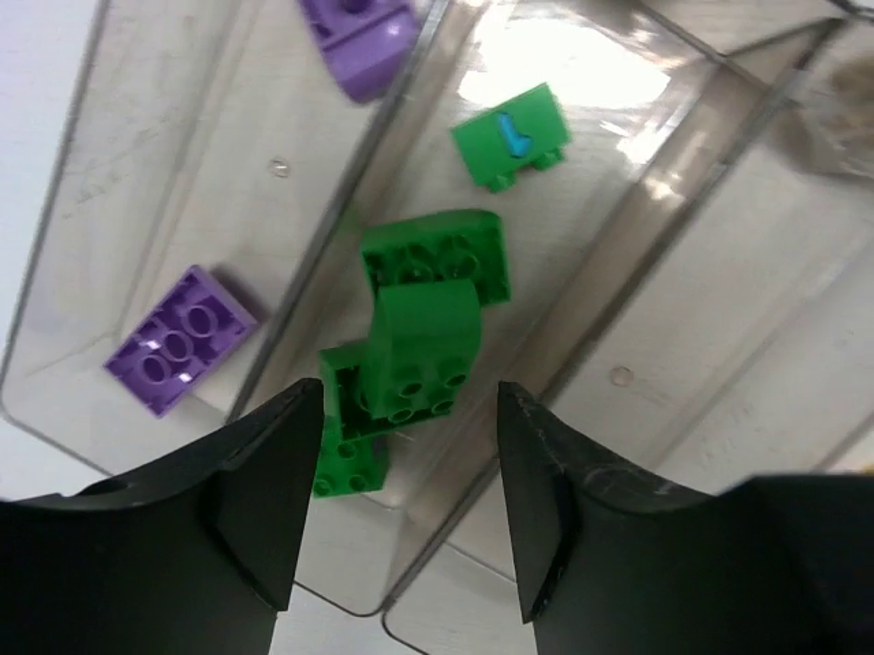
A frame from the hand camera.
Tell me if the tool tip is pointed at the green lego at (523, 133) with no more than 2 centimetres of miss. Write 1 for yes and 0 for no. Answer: 0
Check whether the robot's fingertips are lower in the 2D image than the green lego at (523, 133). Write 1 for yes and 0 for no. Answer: 1.
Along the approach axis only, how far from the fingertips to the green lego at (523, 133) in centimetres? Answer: 6.3 centimetres.
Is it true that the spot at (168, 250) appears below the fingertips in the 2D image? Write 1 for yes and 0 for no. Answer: 0.
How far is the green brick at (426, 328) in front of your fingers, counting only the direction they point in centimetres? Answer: 1.7 centimetres.
